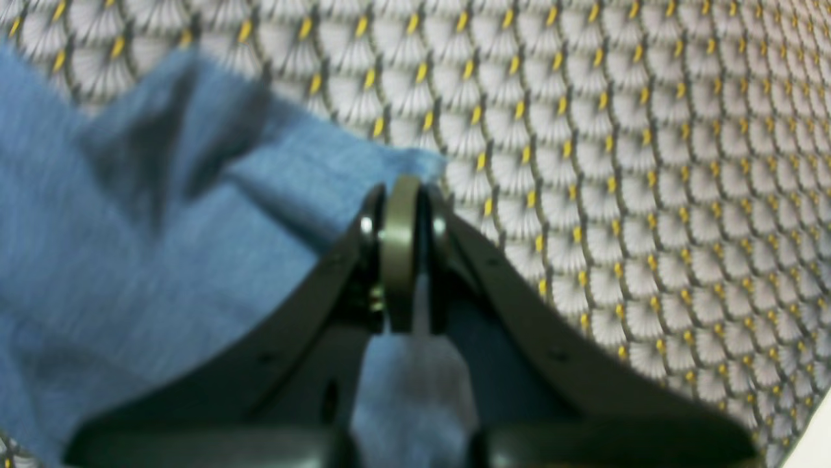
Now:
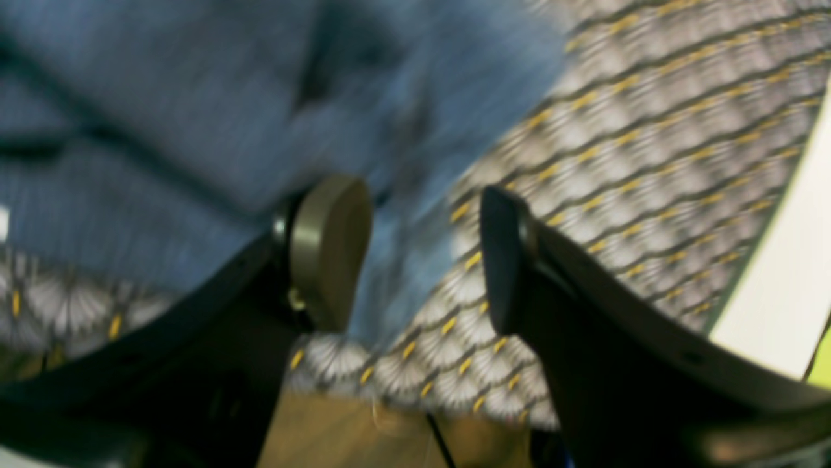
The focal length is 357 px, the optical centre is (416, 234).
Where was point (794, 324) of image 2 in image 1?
out of view
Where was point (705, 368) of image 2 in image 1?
on the gripper
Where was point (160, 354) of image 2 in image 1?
on the gripper
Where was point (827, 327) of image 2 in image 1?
out of view
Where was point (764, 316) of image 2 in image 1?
out of view
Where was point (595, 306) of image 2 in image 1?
on the gripper
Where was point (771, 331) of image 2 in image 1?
out of view
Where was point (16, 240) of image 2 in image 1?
out of view
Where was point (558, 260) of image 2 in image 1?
on the gripper
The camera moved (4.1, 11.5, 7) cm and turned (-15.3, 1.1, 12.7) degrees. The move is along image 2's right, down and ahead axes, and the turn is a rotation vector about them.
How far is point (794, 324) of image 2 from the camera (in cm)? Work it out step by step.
Match in image 1: out of view, so can't triangulate
Estimated depth ≈ 30.6 cm
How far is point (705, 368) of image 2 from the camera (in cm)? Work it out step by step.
Match in image 1: it moves with the camera, so can't triangulate
Estimated depth ≈ 5.1 cm
